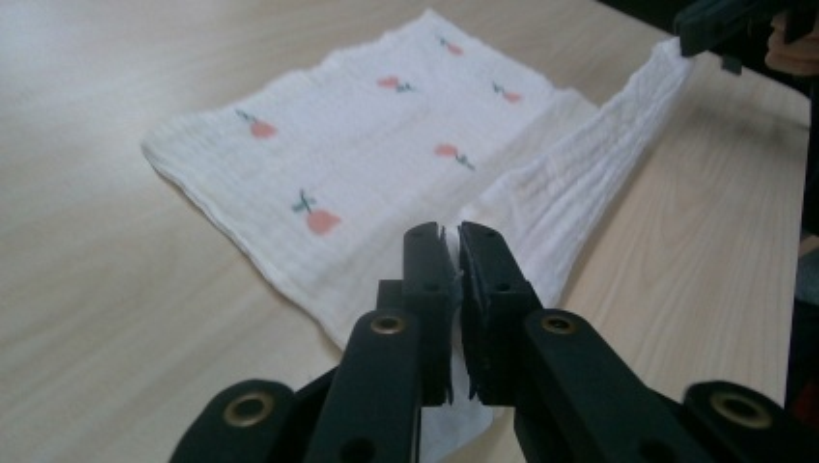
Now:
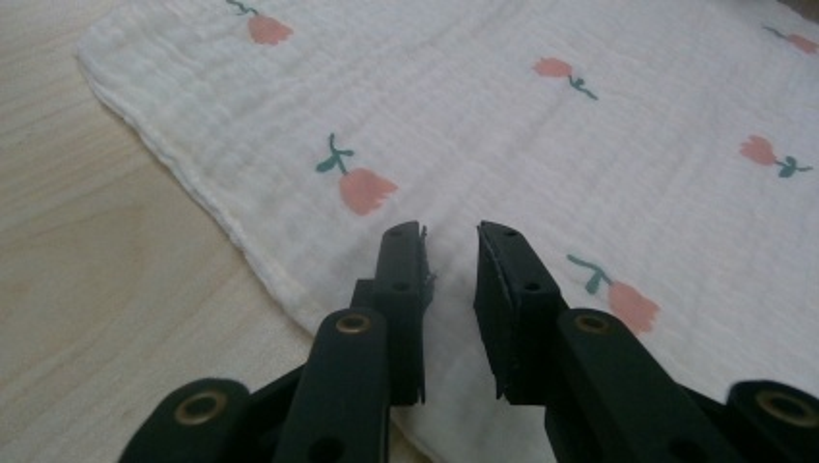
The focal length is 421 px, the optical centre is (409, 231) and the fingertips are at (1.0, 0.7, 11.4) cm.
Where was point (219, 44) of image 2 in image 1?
[232, 138]
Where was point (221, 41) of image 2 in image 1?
[233, 136]
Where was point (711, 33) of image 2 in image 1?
[554, 129]
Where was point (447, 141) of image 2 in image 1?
[374, 194]
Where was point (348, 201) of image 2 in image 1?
[312, 228]
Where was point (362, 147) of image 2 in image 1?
[321, 198]
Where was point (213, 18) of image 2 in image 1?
[228, 123]
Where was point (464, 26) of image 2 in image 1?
[389, 126]
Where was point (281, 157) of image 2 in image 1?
[271, 203]
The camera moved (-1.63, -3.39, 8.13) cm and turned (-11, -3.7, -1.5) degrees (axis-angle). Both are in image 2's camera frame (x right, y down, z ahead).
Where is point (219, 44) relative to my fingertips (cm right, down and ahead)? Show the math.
Match in image 1: (232, 138)
Lens distortion: small
With the camera's turn undone = (232, 138) rotated by (11, 3.7, 1.5) degrees = (257, 47)
Disparity in x = 257 − 219 = 38 px
Pixels from centre = 257 − 409 = -152 px
Depth = (focal length × move right − pixels from centre × move ahead) / disparity = (421 × (-1.63) − (-152) × 8.13) / 38 = (-686.23 − (-1235.76)) / 38 = 549.53 / 38 = 14.5 cm
Right of the camera ≈ -6.7 cm
Down from the camera ≈ -6.6 cm
From the fingertips = (right, down, depth) − fingertips = (-6.7, -6.6, 14.5) − (1.0, 0.7, 11.4) = (-7.7, -7.3, 3.1) cm
Between the fingers? no
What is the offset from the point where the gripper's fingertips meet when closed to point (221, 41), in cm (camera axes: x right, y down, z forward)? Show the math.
Match in image 1: (233, 136)
Lens distortion: small
With the camera's turn undone = (233, 136) rotated by (11, 3.7, 1.5) degrees = (258, 45)
Disparity in x = 258 − 221 = 37 px
Pixels from centre = 258 − 409 = -151 px
Depth = (focal length × move right − pixels from centre × move ahead) / disparity = (421 × (-1.63) − (-151) × 8.13) / 37 = (-686.23 − (-1227.63)) / 37 = 541.4 / 37 = 14.6 cm
Right of the camera = (x − centre x) × depth / focal length = (221 − 409) × 14.6 / 421 = -6.5 cm
Down from the camera = (y − centre y) × depth / focal length = (41 − 231) × 14.6 / 421 = -6.6 cm
From the fingertips = (right, down, depth) − fingertips = (-6.5, -6.6, 14.6) − (1.0, 0.7, 11.4) = (-7.5, -7.3, 3.2) cm
Between the fingers? no
